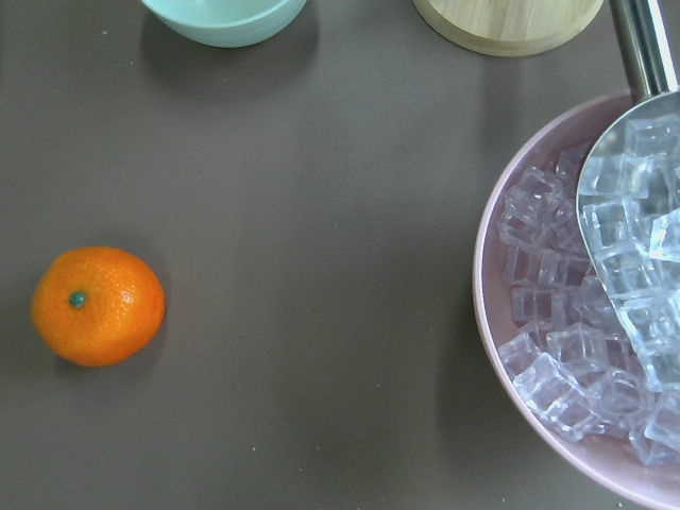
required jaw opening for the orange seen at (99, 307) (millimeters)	72
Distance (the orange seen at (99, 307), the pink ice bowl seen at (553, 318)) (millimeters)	261
